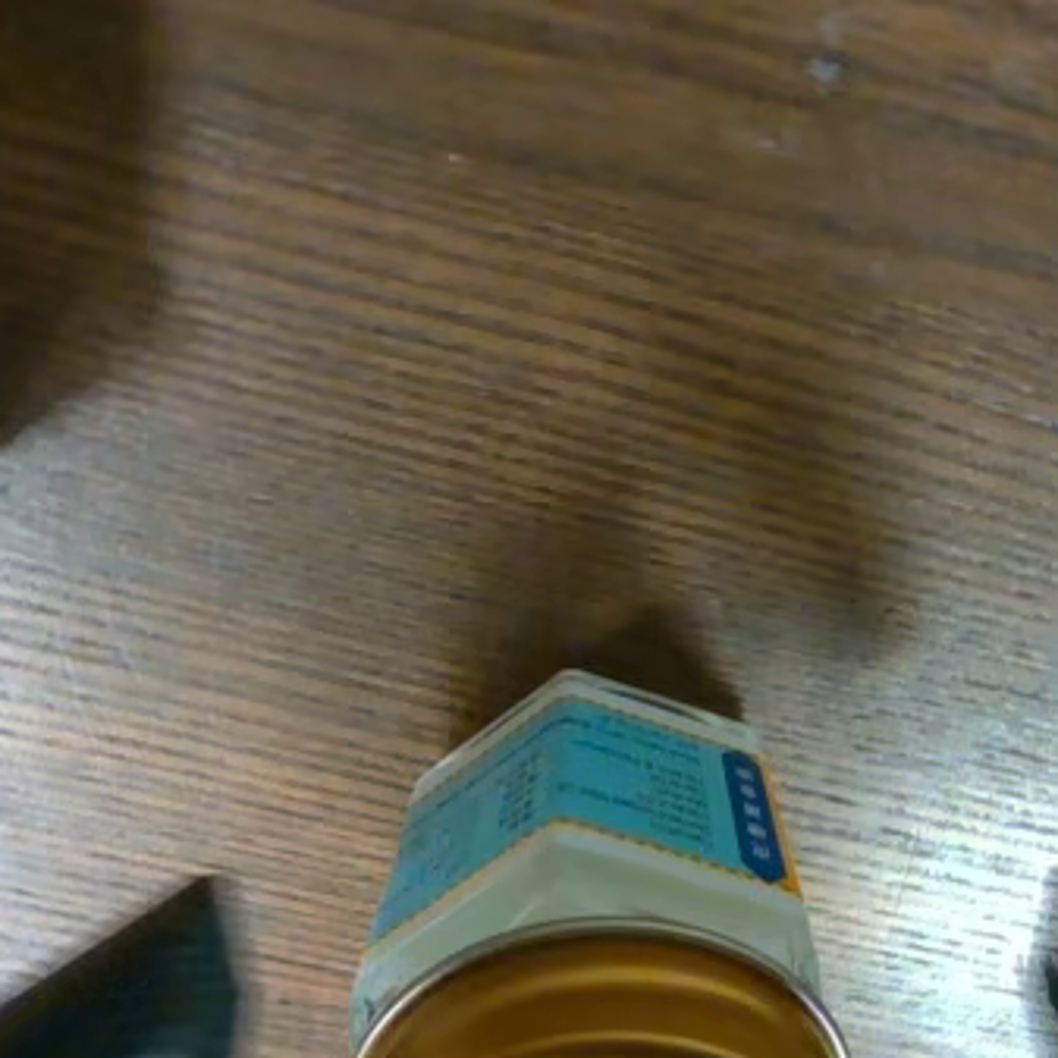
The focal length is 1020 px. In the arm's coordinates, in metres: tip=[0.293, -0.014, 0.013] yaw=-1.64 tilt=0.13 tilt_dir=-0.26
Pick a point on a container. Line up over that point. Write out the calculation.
Container: pixel (582, 990)
Spot straight below the gripper: (639, 788)
Error right in the picture ≈ -0.005 m
Error up in the picture ≈ 0.012 m, after correcting for the viewing angle (in raw pixels, the point is below the landing spot)
Picture right, in the arm's axes = (cos(yaw), sin(yaw)) = (cos(-1.64), sin(-1.64)) = (-0.069, -0.998)
Picture up, in the arm's axes = (-sin(yaw), cos(yaw)) = (0.998, -0.069)
Move = error right · picture right + error up · picture up = -0.005 · (-0.069, -0.998) + 0.012 · (0.998, -0.069) = (0.012, 0.004) m
Goal = tip + move = (0.293, -0.014) + (0.012, 0.004) = (0.305, -0.010) m
Length of the move = √(0.012² + 0.004²) = 0.013 m
Lined up before moving (within 0.02 m)? 0.013 < 0.02, so yes
